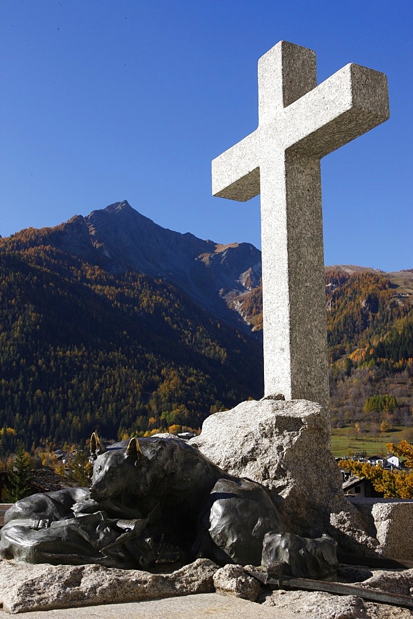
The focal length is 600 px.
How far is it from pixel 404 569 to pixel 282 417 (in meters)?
1.38

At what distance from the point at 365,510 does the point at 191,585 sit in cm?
185

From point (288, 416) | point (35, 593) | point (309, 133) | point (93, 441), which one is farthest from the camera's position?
point (309, 133)

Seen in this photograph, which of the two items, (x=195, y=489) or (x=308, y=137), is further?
(x=308, y=137)

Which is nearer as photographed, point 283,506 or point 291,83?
point 283,506

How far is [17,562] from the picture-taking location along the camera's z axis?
11.1 ft

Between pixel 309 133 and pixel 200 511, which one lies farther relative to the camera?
pixel 309 133

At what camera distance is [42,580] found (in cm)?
306

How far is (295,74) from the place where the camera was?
21.5 feet

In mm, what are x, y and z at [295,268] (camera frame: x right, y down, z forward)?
(898, -407, 6008)

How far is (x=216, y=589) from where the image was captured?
3.37 metres

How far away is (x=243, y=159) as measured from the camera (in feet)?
22.8

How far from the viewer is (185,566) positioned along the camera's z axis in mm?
3545

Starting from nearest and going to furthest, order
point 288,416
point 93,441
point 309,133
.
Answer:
point 93,441 → point 288,416 → point 309,133

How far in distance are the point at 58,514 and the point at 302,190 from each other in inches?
159

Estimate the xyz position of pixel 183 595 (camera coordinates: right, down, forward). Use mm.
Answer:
(-123, 1560, 3270)

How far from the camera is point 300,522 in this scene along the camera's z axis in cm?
438

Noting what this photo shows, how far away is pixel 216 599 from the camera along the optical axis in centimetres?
318

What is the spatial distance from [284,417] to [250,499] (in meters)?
1.10

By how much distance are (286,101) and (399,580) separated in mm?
4779

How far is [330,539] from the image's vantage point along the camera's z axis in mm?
3691

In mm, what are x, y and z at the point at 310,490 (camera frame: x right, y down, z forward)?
(786, 1372, 4535)

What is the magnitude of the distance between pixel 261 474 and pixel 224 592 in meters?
1.30
